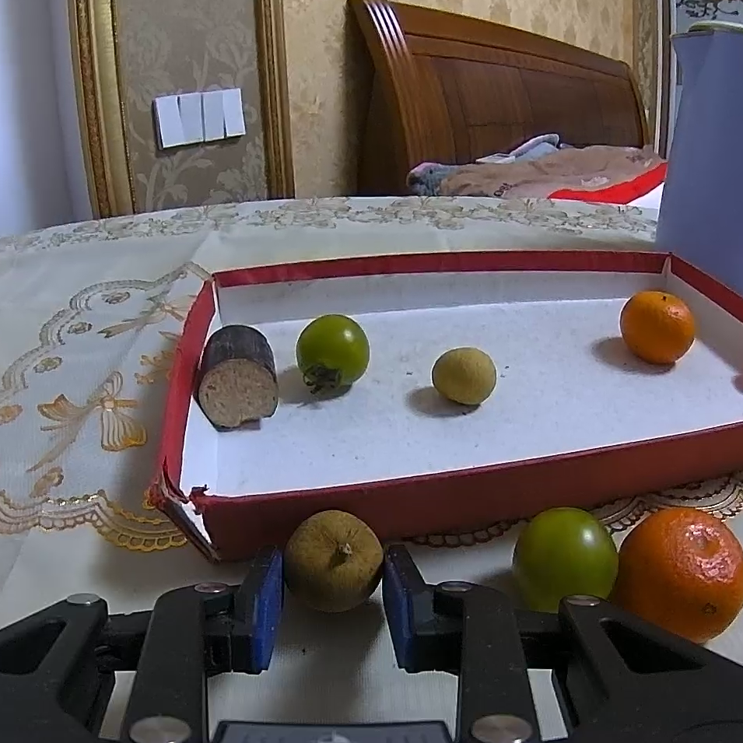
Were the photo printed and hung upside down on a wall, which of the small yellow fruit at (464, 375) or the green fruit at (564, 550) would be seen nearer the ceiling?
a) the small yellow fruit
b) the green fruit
b) the green fruit

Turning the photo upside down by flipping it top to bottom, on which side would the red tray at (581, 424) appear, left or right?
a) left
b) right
b) right

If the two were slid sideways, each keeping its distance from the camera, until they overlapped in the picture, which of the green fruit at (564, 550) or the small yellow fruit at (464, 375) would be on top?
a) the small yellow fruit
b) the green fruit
b) the green fruit

